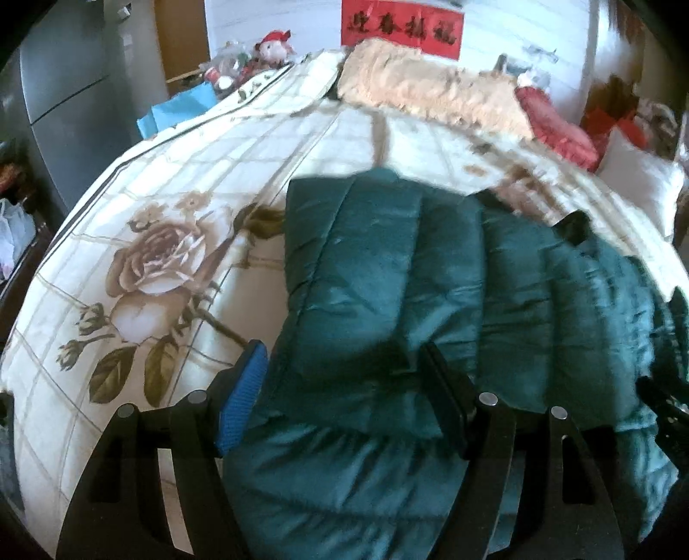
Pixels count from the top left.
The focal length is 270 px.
### The surface at (494, 196) or the surface at (412, 87), which one's closer?
the surface at (494, 196)

### Which of these two is further from the camera: the surface at (194, 163), the surface at (259, 489)?
the surface at (194, 163)

### So how far away from us is the surface at (200, 354) in this picture? Answer in cm.
approximately 16.1 cm

### What's the depth of the surface at (227, 477) in this frame? Answer in cm.
approximately 9.8 cm

### Where along the depth axis is the surface at (526, 232), counting from the camera? Answer in cm.
approximately 15.0 cm

